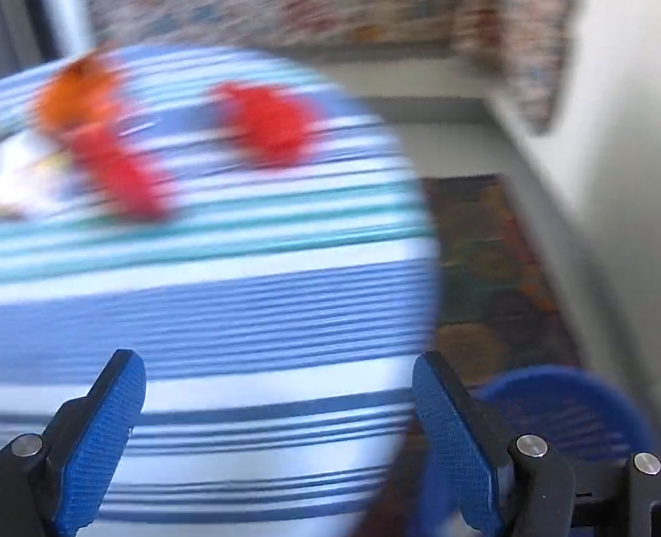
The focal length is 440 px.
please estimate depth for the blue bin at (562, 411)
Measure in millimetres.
It's about 425 mm away.
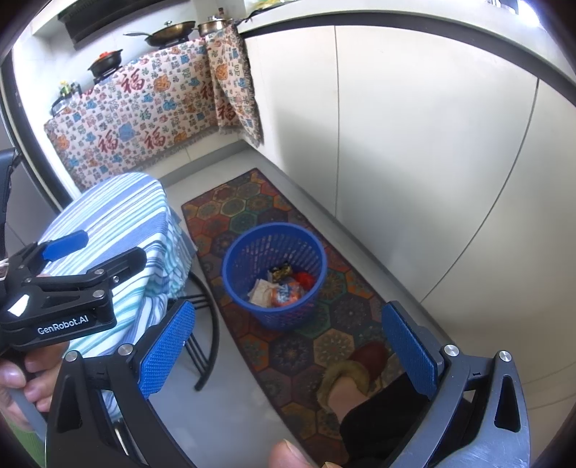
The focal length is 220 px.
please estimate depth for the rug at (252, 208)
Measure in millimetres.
It's about 1016 mm away.
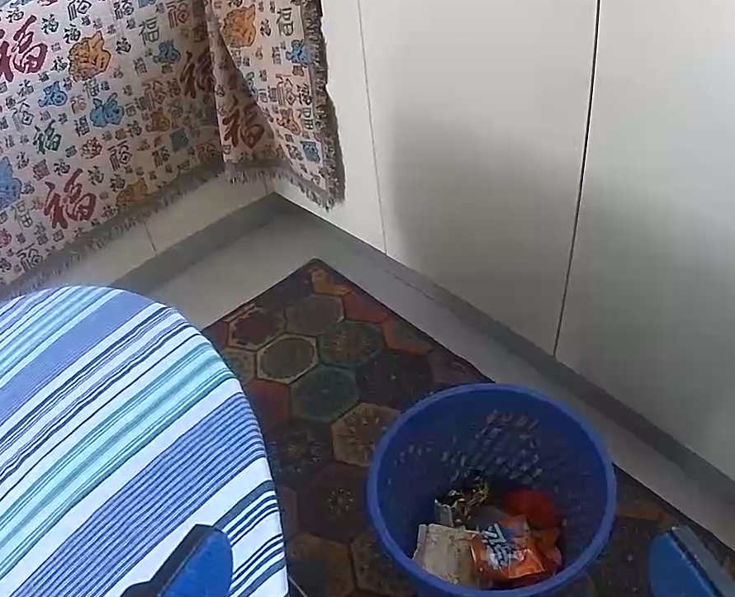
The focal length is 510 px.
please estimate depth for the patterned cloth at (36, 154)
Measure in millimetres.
It's about 861 mm away.
